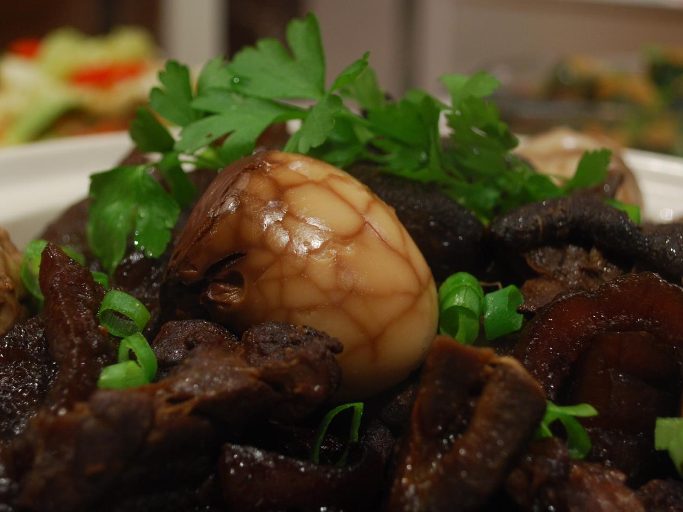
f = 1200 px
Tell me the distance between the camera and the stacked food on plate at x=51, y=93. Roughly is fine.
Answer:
About 60 centimetres.
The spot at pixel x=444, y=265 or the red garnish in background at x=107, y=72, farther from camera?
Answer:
The red garnish in background at x=107, y=72.
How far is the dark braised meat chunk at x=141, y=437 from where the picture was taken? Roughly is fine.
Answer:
About 23 centimetres.
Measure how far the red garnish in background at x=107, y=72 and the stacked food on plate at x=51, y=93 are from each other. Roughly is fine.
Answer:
About 3 centimetres.
